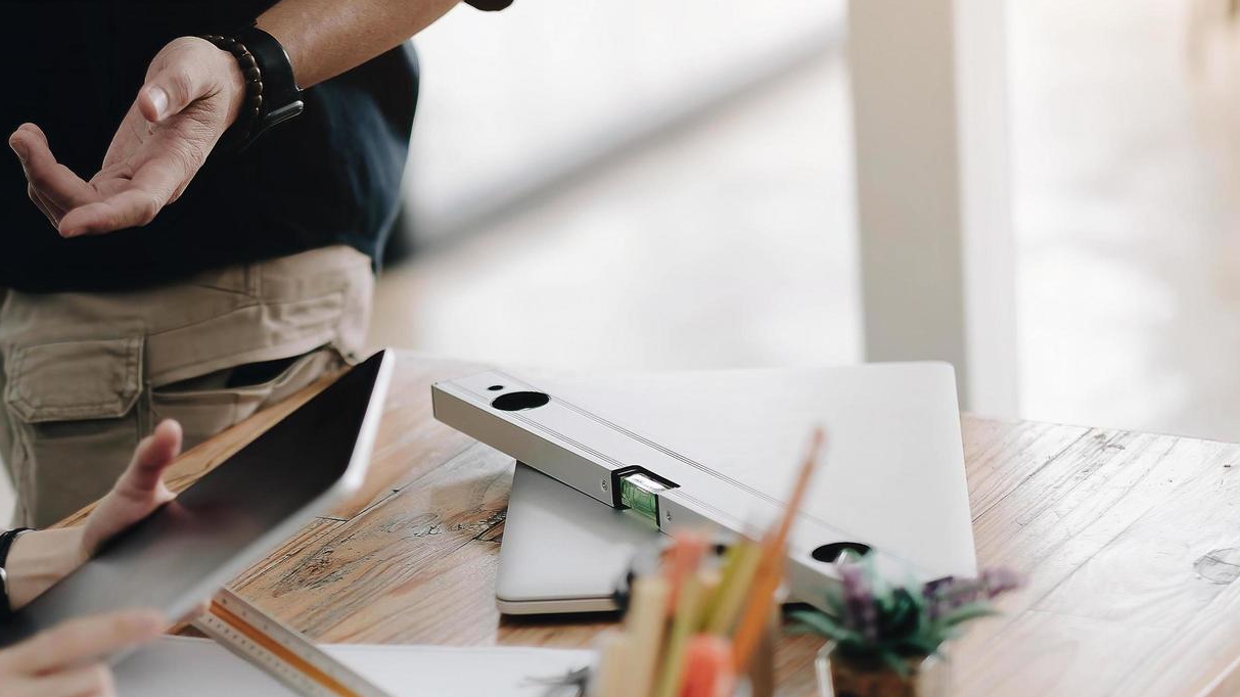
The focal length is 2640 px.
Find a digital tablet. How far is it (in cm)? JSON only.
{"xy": [223, 515], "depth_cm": 141.4}
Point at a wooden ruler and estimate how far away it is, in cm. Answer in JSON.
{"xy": [345, 694], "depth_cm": 139.2}
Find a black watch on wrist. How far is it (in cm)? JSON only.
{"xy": [261, 83], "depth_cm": 169.8}
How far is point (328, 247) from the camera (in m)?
1.91
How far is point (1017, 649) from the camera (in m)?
1.40
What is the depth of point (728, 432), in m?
1.60
